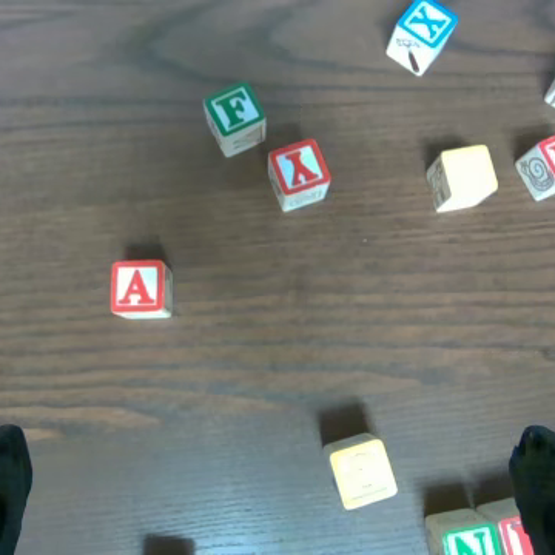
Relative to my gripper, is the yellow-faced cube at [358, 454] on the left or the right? right
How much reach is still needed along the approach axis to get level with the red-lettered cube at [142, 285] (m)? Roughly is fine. approximately 0.19 metres
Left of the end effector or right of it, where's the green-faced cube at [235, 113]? left
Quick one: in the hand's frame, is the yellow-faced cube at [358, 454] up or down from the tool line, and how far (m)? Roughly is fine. down: 0.13 metres
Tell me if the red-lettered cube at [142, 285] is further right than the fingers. no
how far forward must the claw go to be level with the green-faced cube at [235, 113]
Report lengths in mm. approximately 251 millimetres
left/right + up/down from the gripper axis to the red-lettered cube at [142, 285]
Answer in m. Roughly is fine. left: 0.07 metres; down: 0.06 metres
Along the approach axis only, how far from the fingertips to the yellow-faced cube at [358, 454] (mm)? approximately 132 millimetres
